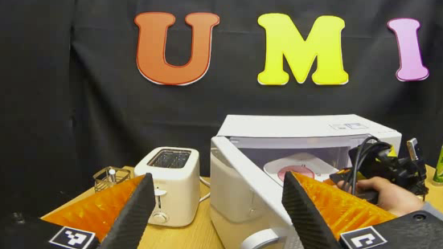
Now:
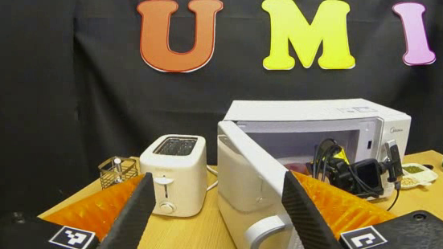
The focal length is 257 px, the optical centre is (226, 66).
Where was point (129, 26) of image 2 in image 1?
[126, 37]
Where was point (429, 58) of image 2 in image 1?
[423, 73]
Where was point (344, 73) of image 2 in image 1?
[337, 89]
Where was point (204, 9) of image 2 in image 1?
[201, 23]
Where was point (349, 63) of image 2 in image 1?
[342, 78]
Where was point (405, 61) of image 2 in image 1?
[398, 77]
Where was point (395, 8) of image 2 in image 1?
[391, 24]
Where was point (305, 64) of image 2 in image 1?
[299, 79]
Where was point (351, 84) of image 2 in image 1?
[344, 100]
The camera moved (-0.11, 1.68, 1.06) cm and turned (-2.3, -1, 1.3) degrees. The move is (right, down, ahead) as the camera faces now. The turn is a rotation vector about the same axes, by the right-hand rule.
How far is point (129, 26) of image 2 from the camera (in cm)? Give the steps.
Same point in image 1: (126, 37)
Lens distortion: too large to triangulate
Estimated depth ≈ 82.4 cm
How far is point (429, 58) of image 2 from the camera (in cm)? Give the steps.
Same point in image 1: (423, 73)
Lens distortion: too large to triangulate
Estimated depth ≈ 76.5 cm
